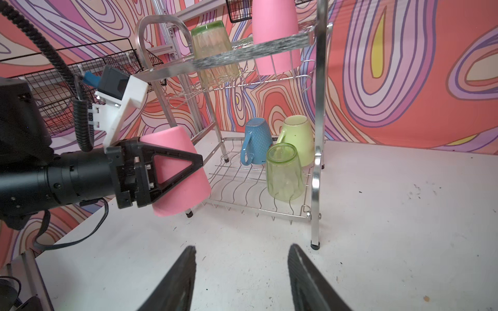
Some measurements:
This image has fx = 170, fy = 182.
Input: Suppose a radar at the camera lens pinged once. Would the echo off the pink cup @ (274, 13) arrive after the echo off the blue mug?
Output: No.
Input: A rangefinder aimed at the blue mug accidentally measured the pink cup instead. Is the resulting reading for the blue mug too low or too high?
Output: Too low.
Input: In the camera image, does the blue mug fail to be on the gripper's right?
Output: No.
